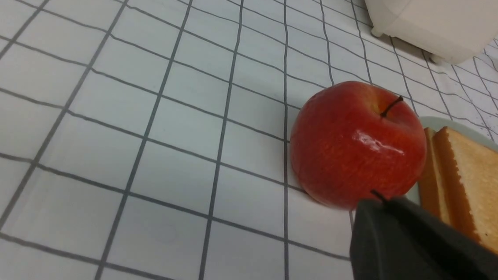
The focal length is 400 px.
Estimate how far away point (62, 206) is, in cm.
18.9
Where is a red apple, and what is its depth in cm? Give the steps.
Position in the image: (357, 143)
Opposite edges: (291, 163), (421, 124)
Apparent span = √((421 − 291)² + (163 − 124)²) = 136 px
Real span ≈ 7.9 cm
Depth = focal length × real span / apparent span = 400 × 7.9 / 136 = 23.2 cm
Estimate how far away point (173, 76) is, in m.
0.280
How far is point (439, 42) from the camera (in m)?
0.436
